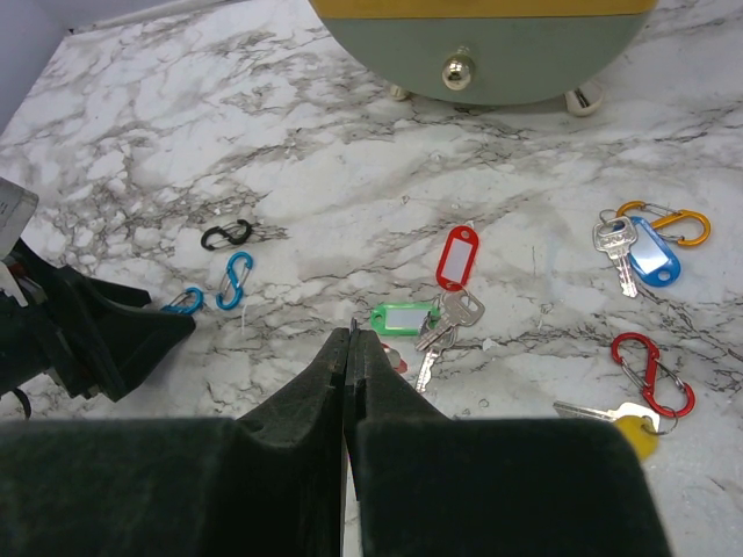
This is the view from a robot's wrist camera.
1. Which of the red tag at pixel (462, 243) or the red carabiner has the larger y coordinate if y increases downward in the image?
The red carabiner
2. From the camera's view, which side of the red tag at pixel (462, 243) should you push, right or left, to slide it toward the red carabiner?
Left
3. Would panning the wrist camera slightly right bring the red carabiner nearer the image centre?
Yes
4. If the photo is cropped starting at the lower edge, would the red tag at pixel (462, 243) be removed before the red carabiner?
No
